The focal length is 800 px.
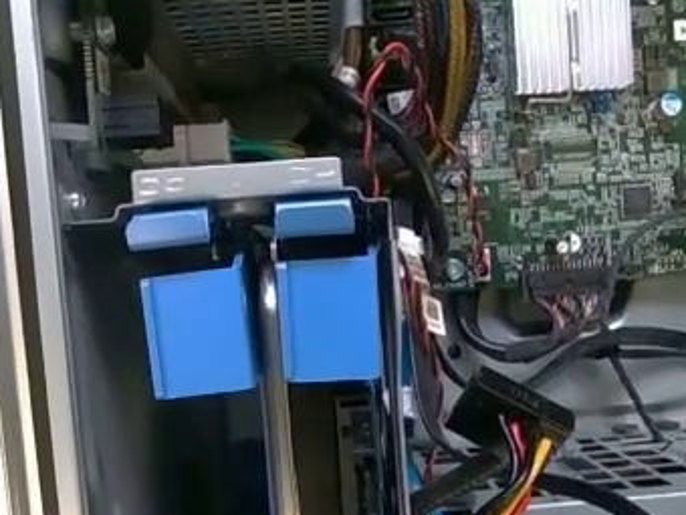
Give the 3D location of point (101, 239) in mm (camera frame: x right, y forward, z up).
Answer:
(-51, 171, 4)

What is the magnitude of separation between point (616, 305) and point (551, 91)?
88 millimetres

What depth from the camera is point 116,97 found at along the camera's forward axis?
0.617 feet

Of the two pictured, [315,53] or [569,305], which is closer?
[315,53]

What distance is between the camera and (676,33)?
12.28 inches

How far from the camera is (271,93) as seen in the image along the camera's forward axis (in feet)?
1.003

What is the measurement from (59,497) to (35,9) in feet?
0.317

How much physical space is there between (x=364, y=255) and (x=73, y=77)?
0.078m

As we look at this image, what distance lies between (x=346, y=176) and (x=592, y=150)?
15.7 cm

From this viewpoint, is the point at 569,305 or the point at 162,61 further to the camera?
the point at 569,305

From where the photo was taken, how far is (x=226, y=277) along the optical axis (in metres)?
0.169

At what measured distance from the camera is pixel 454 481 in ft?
0.622

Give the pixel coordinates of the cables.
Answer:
[674,342]

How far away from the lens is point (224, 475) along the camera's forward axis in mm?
308

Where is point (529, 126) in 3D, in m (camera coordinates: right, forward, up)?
(0.071, 0.310, 0.049)

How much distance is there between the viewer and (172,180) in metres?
0.169

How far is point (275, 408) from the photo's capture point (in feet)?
0.573

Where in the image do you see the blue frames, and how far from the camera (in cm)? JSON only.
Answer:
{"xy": [329, 305], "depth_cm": 17.0}

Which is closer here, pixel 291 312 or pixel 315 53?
pixel 291 312
